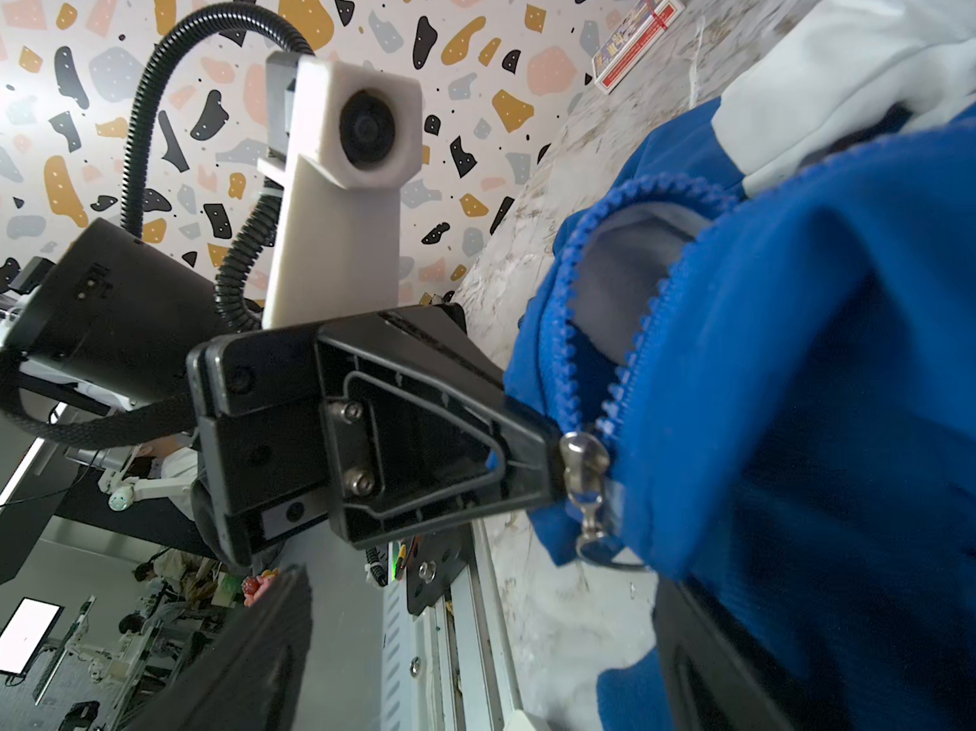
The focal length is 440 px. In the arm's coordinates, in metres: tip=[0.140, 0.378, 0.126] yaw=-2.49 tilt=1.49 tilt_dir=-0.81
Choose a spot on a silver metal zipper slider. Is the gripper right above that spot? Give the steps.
Silver metal zipper slider: at (586, 473)
Going straight down, the gripper lands at: (761, 705)
Offset right in the picture ≈ 0.033 m (measured parallel to the ground, though from here the point appears left of the landing spot)
Offset up in the picture ≈ 0.007 m
Picture right, in the arm's axes = (cos(yaw), sin(yaw)) = (cos(-2.49), sin(-2.49)) = (-0.795, -0.606)
Picture up, in the arm's axes = (-sin(yaw), cos(yaw)) = (0.606, -0.795)
Move = offset right * picture right + offset up * picture up = 0.033 * (-0.795, -0.606) + 0.007 * (0.606, -0.795) = (-0.022, -0.026) m
New position = tip + move = (0.140, 0.378) + (-0.022, -0.026) = (0.118, 0.352) m
Distance to move = sqrt((-0.022)^2 + (-0.026)^2) = 0.034 m
Lined up (within 0.02 m)? 0.034 >= 0.02, so no
